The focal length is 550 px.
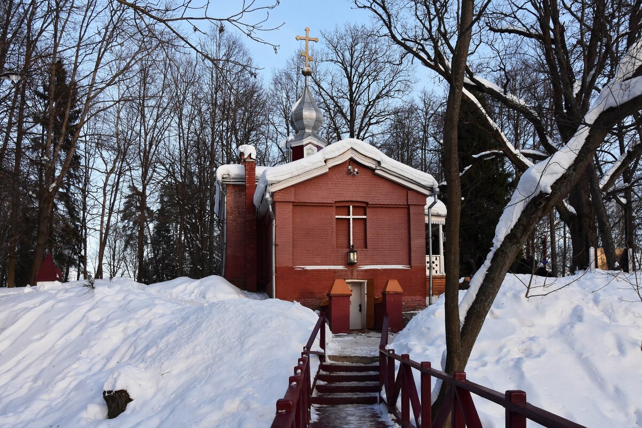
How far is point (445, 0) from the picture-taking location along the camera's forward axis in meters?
7.68

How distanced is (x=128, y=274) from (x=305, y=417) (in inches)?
2041

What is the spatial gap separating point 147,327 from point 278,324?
12.2 feet

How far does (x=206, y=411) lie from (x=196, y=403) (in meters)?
0.47

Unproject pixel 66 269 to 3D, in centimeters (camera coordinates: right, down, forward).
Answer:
(-1696, 372, 3656)

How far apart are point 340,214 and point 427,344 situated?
7734 millimetres

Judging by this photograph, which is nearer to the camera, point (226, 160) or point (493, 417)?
point (493, 417)

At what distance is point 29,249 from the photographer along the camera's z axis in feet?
109

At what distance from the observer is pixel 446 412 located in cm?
489

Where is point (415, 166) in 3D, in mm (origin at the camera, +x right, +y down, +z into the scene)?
(6388, -3203, 37188)

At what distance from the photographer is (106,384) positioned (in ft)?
32.0

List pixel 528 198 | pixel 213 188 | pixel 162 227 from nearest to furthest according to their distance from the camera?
pixel 528 198 → pixel 213 188 → pixel 162 227

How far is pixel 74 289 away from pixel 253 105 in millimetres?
18270

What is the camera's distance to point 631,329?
31.7 ft

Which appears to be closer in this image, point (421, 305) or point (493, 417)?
point (493, 417)

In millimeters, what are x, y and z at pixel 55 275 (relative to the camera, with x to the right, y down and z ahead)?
(-9728, 2268, 20172)

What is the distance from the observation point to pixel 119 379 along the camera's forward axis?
980cm

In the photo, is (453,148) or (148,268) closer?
(453,148)

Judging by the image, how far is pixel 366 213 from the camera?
59.6ft

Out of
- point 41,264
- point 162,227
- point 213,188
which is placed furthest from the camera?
point 162,227

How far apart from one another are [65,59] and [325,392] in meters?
7.28

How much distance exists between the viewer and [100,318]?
14406 mm

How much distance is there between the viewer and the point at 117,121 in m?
28.4
